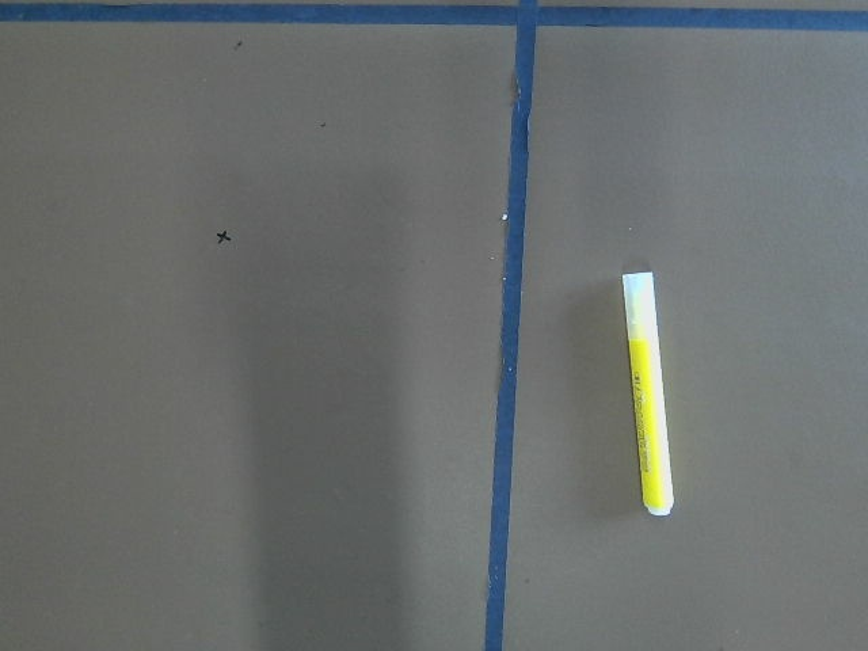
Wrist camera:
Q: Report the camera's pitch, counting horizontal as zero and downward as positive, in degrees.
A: 84 deg
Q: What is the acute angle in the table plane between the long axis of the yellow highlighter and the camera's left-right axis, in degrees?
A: 84 deg
